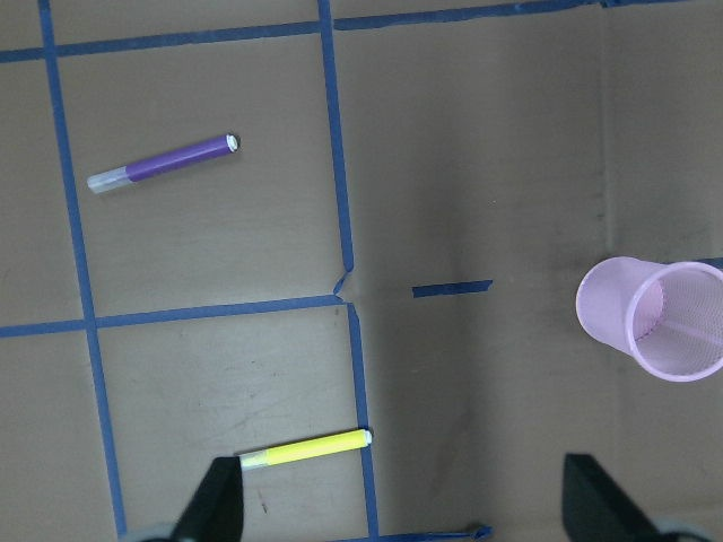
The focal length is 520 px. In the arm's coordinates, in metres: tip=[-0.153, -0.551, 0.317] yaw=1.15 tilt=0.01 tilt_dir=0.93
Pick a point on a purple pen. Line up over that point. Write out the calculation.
Purple pen: at (215, 147)
Going straight down, the gripper lands at: (374, 298)
Error right in the image: about -0.137 m
Error up in the image: about 0.137 m
Image right, in the arm's axes = (cos(yaw), sin(yaw)) = (cos(1.15), sin(1.15)) = (0.408, 0.913)
Image up, in the arm's axes = (-sin(yaw), cos(yaw)) = (-0.913, 0.408)
Move = error right * image right + error up * image up = -0.137 * (0.408, 0.913) + 0.137 * (-0.913, 0.408) = (-0.181, -0.069) m
Target = tip + move = (-0.153, -0.551) + (-0.181, -0.069) = (-0.334, -0.620) m
Distance to move = sqrt((-0.181)^2 + (-0.069)^2) = 0.194 m
Lined up before the move (within 0.02 m)? 0.194 >= 0.02, so no
